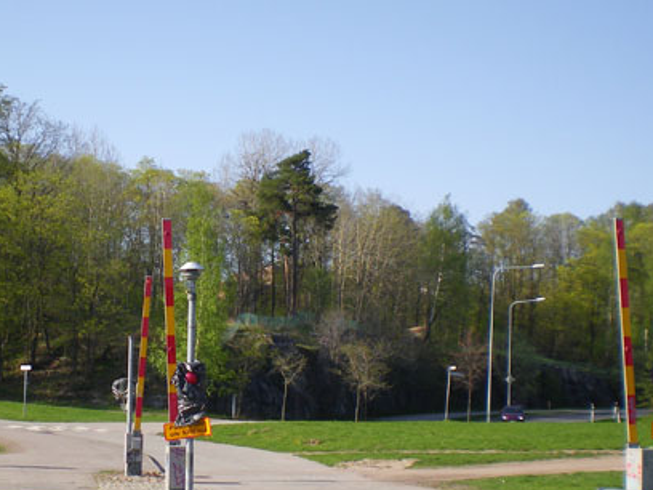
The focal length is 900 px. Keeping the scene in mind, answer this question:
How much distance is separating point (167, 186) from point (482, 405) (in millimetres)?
32716

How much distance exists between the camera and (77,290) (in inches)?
2354

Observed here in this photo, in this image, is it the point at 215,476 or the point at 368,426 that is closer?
the point at 215,476

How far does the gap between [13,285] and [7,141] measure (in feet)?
50.2

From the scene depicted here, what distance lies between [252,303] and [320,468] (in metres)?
47.2

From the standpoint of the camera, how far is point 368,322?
6920 centimetres

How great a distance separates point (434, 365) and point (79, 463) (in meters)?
55.2

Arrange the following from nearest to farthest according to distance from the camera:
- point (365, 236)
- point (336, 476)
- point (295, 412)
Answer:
point (336, 476) < point (295, 412) < point (365, 236)

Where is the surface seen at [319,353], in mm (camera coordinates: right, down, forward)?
(-545, 7704, 63697)

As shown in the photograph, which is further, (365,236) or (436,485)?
(365,236)

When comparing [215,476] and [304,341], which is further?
[304,341]

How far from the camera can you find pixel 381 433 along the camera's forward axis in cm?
3541

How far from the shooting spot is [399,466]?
27389 millimetres

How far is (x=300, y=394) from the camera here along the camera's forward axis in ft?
204

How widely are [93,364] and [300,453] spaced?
34660 mm

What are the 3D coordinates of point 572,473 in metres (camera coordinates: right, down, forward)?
(6.59, 6.19, 24.75)

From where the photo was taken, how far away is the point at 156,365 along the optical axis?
55.8 m

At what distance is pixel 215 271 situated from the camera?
56.4 metres

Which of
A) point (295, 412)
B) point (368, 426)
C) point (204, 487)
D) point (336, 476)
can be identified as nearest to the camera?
point (204, 487)

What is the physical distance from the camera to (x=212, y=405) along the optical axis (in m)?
59.1

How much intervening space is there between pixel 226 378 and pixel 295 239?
14.4 meters

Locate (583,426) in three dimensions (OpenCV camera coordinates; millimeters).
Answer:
(11018, 7921, 39882)

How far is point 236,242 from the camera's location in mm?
70596
